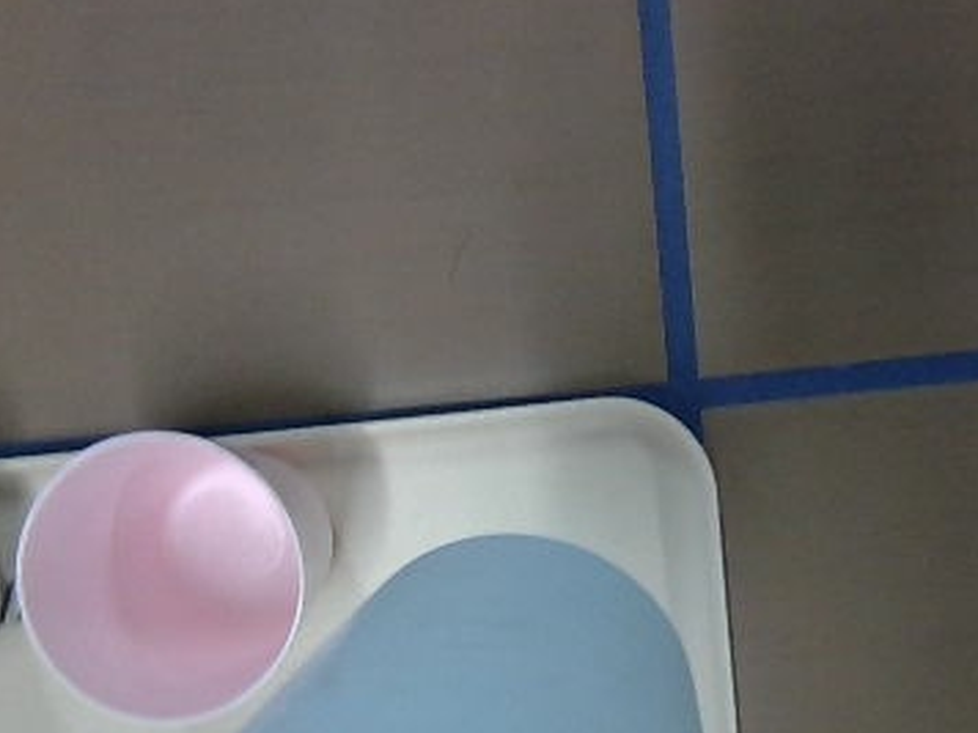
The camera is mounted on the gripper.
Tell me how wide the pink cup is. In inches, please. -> 3.5
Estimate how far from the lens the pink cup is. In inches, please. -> 16.7
